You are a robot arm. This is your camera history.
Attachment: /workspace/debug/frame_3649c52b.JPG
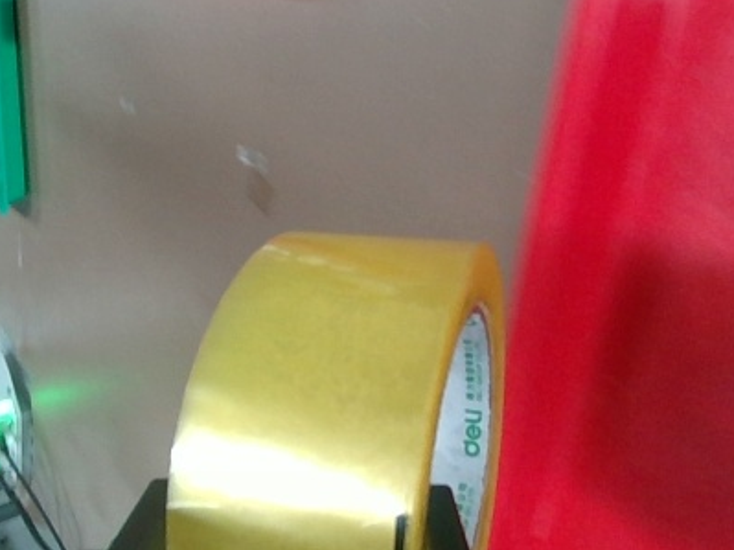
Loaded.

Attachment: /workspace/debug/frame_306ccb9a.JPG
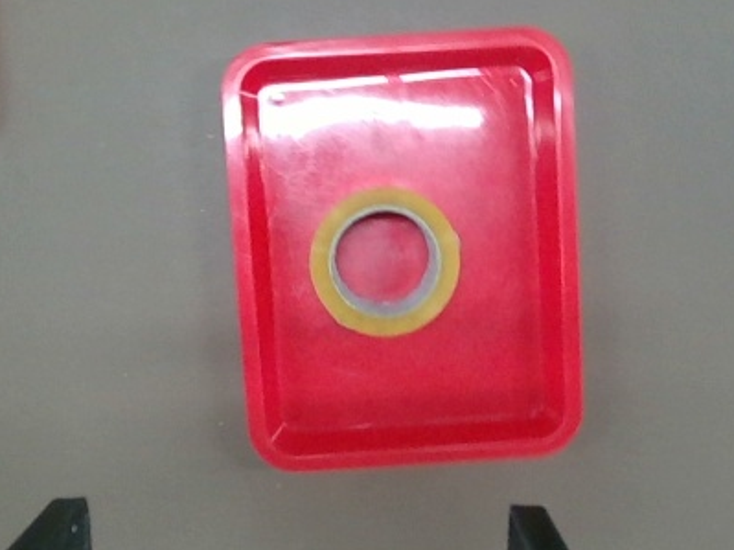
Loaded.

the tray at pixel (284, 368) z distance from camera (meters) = 0.59
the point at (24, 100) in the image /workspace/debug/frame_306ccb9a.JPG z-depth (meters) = 0.56
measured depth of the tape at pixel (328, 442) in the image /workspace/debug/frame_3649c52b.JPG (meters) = 0.13
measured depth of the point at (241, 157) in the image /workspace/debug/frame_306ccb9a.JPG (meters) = 0.54
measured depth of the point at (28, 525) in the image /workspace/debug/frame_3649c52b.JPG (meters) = 1.18
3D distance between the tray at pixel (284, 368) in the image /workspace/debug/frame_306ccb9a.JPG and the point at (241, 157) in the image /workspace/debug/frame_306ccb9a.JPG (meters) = 0.18
